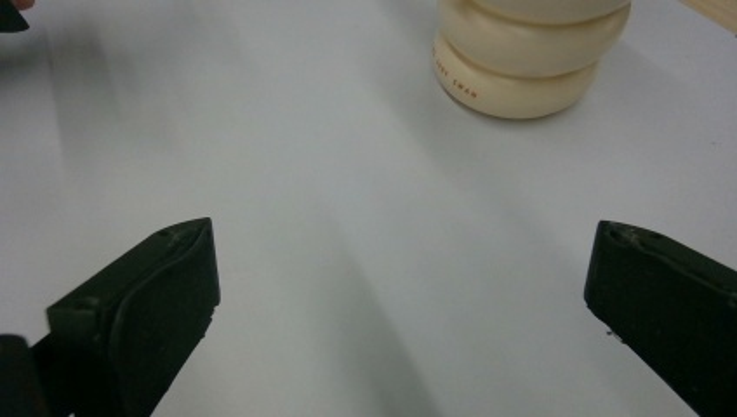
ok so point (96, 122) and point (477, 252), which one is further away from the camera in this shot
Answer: point (96, 122)
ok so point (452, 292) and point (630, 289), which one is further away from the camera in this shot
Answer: point (452, 292)
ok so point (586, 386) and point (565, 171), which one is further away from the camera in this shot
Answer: point (565, 171)
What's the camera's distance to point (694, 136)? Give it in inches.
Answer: 8.8 inches
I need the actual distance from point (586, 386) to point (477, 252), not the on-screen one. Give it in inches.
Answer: 2.9 inches
